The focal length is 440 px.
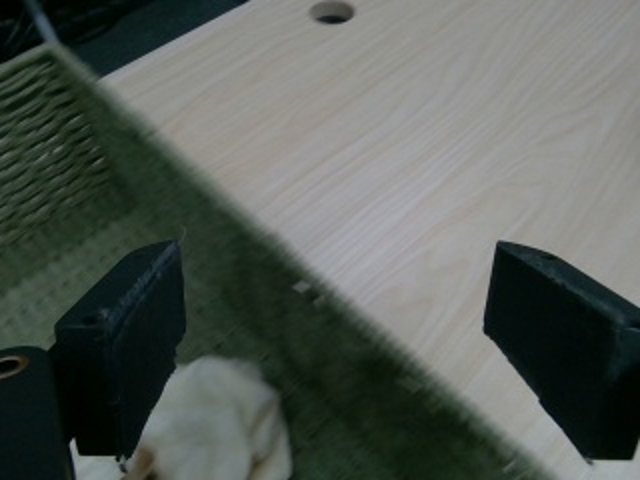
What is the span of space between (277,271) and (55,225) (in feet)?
0.75

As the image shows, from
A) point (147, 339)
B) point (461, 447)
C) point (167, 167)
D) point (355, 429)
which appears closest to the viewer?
point (147, 339)

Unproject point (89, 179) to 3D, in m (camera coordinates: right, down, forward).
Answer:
(-0.174, -0.046, 0.317)

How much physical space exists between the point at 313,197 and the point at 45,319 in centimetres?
20.2

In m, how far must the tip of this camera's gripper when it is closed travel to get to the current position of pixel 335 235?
0.20

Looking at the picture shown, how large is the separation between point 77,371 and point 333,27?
463 millimetres

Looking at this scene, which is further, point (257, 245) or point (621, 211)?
point (621, 211)

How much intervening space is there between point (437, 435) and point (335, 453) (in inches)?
3.71

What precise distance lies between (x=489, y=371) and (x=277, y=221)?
0.559 feet

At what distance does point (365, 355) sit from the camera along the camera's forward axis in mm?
161

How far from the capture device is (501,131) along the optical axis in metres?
0.37

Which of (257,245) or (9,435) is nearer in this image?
(9,435)

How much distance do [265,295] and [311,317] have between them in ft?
0.12

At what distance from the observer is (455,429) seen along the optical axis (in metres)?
0.14

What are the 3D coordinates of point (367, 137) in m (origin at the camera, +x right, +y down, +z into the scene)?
(0.039, -0.086, 0.366)

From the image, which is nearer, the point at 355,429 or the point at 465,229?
the point at 355,429

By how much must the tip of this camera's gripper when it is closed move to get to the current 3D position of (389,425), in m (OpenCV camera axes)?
(0.026, 0.072, 0.073)

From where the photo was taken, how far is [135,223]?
12.32 inches

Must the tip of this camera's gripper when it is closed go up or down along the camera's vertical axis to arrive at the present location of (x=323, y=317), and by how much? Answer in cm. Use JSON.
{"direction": "down", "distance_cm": 2.2}

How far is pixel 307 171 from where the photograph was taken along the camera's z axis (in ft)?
1.13

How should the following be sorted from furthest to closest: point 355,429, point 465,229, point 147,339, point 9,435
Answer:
1. point 465,229
2. point 355,429
3. point 147,339
4. point 9,435

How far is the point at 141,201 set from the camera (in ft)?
0.98

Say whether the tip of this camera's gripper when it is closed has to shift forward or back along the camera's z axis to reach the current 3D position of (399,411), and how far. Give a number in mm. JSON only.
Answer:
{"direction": "forward", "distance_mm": 55}

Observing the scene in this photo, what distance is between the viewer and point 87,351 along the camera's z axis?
0.209 ft

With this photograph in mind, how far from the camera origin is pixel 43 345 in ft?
0.87

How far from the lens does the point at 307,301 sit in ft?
0.56

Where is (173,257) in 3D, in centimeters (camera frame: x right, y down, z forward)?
(-3.1, 0.4, 9.0)
